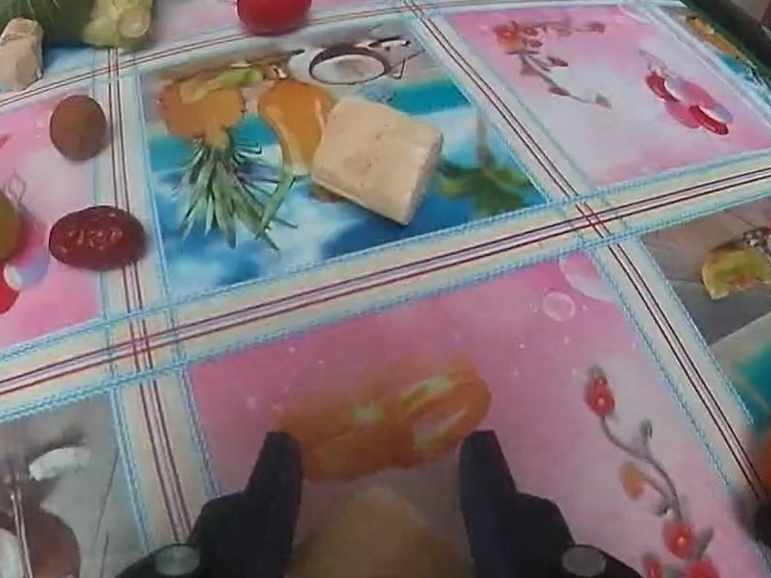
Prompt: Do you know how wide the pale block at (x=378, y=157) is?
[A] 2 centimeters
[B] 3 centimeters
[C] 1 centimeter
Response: [B]

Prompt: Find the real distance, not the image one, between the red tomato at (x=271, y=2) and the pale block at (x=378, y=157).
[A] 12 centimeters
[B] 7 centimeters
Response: [A]

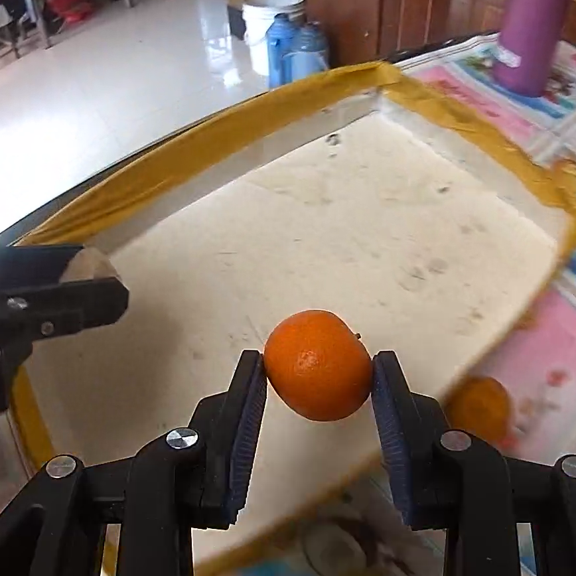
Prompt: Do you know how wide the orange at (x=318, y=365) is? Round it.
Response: 3 centimeters.

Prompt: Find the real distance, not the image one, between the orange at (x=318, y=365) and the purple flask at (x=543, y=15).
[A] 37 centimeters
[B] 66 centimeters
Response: [A]

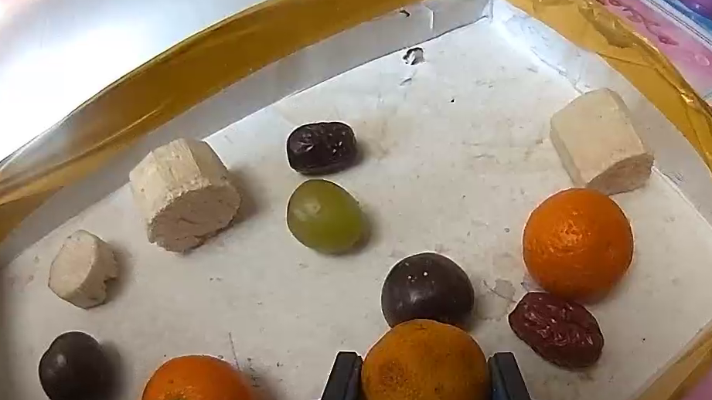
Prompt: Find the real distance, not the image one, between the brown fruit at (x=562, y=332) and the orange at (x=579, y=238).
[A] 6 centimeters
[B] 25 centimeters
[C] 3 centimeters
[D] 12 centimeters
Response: [C]

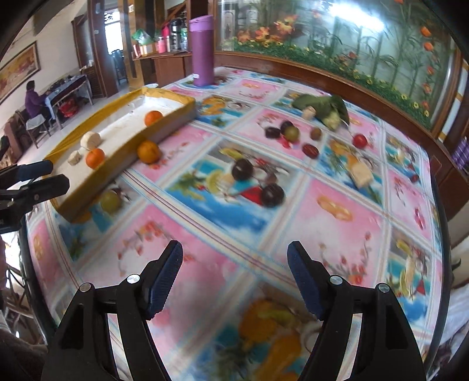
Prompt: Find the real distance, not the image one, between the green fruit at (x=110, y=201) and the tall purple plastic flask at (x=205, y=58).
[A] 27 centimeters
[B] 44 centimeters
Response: [B]

